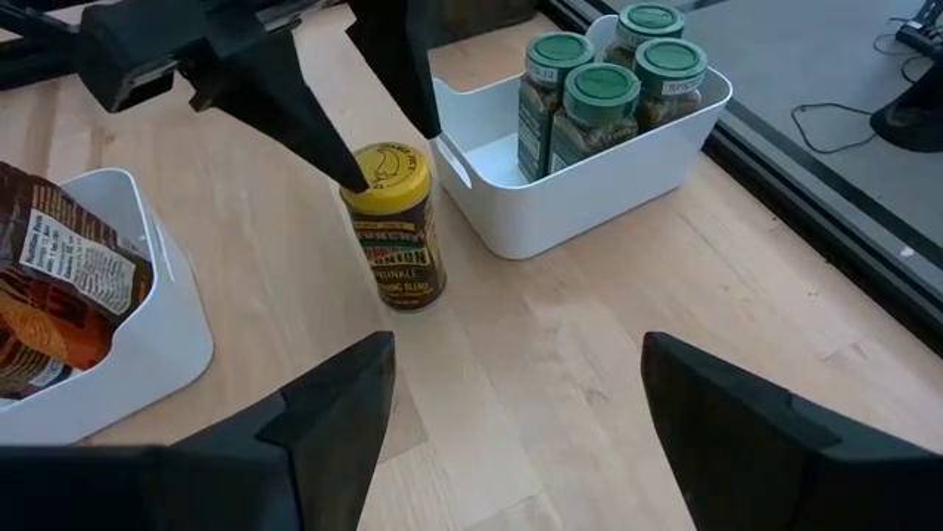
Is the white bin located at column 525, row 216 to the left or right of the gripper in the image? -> Right
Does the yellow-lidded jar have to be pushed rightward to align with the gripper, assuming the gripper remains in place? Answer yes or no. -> Yes
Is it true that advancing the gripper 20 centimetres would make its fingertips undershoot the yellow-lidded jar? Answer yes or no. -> No
